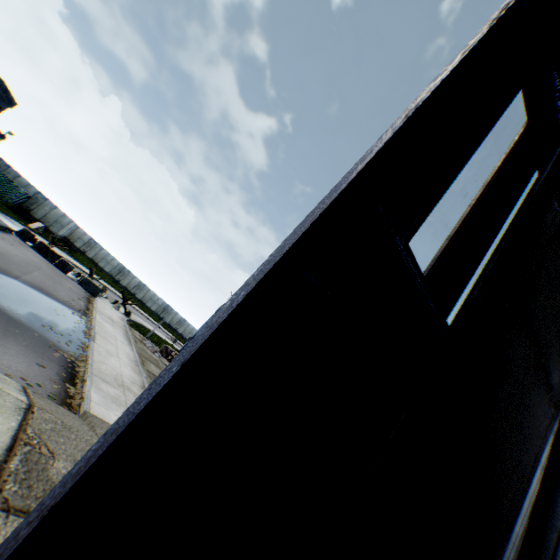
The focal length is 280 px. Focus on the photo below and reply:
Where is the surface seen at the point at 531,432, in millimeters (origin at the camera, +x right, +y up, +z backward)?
(4383, -2663, -4969)

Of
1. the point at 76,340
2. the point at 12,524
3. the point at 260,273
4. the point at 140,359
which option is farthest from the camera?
the point at 140,359

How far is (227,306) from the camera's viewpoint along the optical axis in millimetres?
2491

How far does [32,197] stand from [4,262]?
30969 mm

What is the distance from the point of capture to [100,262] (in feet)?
168

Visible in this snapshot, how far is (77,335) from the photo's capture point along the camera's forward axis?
12.4m

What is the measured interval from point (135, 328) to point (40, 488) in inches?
925

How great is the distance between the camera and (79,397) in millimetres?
7880

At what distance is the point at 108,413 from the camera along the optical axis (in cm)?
794

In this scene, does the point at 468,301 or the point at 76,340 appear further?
the point at 76,340

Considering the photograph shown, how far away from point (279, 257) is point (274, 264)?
0.09 meters

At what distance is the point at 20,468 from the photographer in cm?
368

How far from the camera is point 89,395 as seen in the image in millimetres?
8053

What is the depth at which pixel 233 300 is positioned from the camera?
2493mm

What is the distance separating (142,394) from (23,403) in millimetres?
4336

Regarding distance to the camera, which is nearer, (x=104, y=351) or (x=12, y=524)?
(x=12, y=524)

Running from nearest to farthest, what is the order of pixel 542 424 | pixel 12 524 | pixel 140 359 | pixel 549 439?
pixel 12 524, pixel 542 424, pixel 549 439, pixel 140 359

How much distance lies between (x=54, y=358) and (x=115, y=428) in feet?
29.7

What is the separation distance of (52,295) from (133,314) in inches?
749

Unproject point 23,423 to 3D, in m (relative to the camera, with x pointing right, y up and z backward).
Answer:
(-4.00, -2.24, -4.40)

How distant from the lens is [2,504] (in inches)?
123

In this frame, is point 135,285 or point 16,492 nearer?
point 16,492

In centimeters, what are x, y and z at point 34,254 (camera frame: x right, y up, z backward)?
(-1760, 181, -2030)
